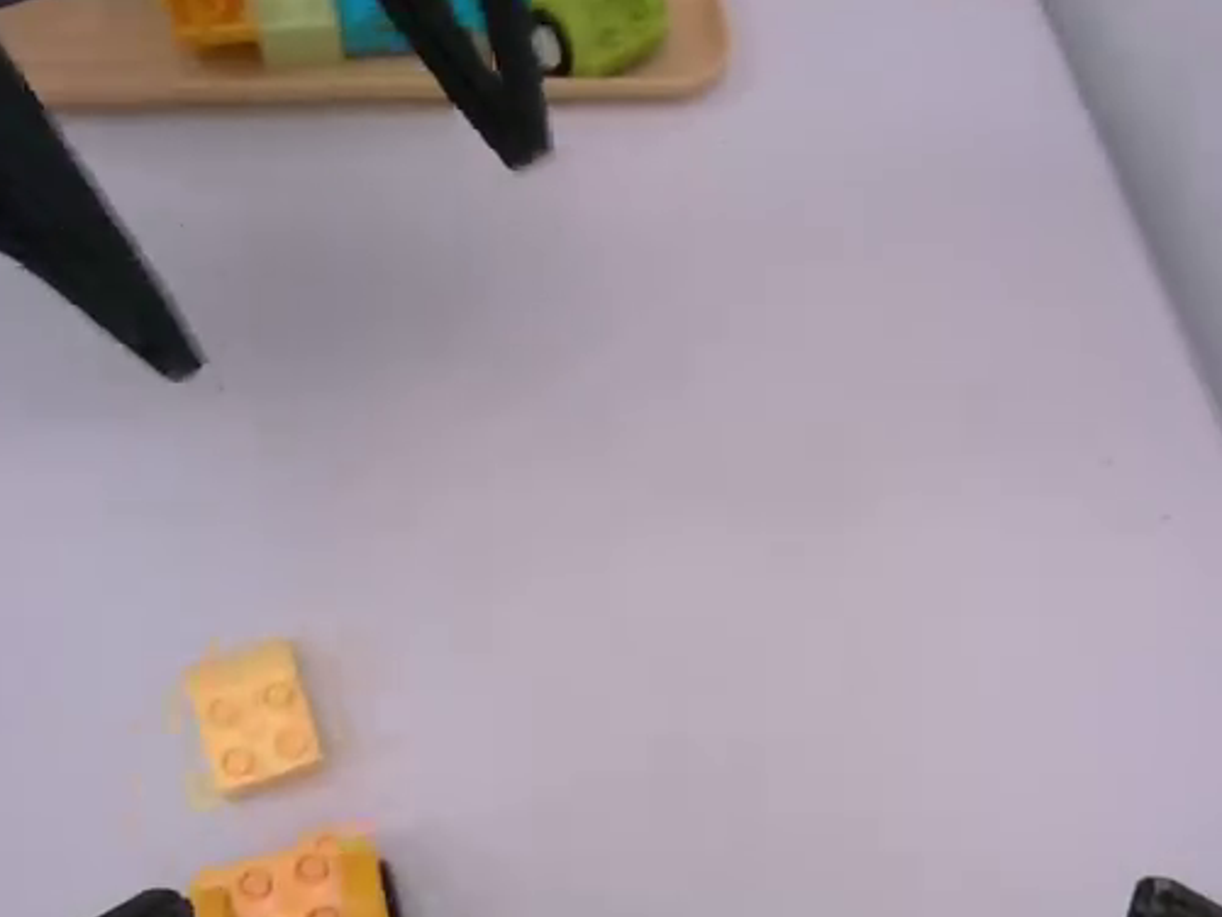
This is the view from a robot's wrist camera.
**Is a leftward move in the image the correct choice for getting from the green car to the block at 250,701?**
yes

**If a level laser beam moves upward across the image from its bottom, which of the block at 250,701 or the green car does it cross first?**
the block

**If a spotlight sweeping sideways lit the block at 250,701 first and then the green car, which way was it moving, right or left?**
right

